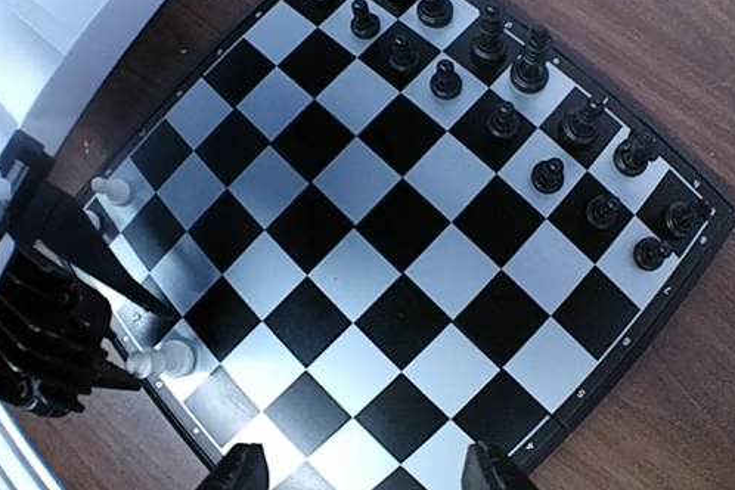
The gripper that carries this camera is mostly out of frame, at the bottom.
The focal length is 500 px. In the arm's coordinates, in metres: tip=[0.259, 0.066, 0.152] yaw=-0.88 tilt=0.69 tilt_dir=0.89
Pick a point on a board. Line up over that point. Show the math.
Board: pixel (390, 306)
Spot straight below the gripper: (411, 395)
Offset right in the picture ≈ -0.009 m
Offset up in the picture ≈ 0.041 m
Picture right, in the arm's axes = (cos(yaw), sin(yaw)) = (cos(-0.88), sin(-0.88)) = (0.637, -0.771)
Picture up, in the arm's axes = (-sin(yaw), cos(yaw)) = (0.771, 0.637)
Move = offset right · picture right + offset up · picture up = -0.009 · (0.637, -0.771) + 0.041 · (0.771, 0.637) = (0.026, 0.033) m
New position = tip + move = (0.259, 0.066) + (0.026, 0.033) = (0.285, 0.099) m
Length of the move = √(0.026² + 0.033²) = 0.042 m
Lined up before moving (within 0.02 m)? 0.042 ≥ 0.02, so no
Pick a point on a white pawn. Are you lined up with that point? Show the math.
White pawn: pixel (115, 188)
Spot straight below the gripper: (411, 395)
Offset right in the picture ≈ -0.159 m
Offset up in the picture ≈ 0.106 m
Picture right, in the arm's axes = (cos(yaw), sin(yaw)) = (cos(-0.88), sin(-0.88)) = (0.637, -0.771)
Picture up, in the arm's axes = (-sin(yaw), cos(yaw)) = (0.771, 0.637)
Move = offset right · picture right + offset up · picture up = -0.159 · (0.637, -0.771) + 0.106 · (0.771, 0.637) = (-0.020, 0.190) m
New position = tip + move = (0.259, 0.066) + (-0.020, 0.190) = (0.239, 0.256) m
Length of the move = √((-0.020)² + 0.190²) = 0.191 m
Lined up (within 0.02 m)? 0.191 ≥ 0.02, so no
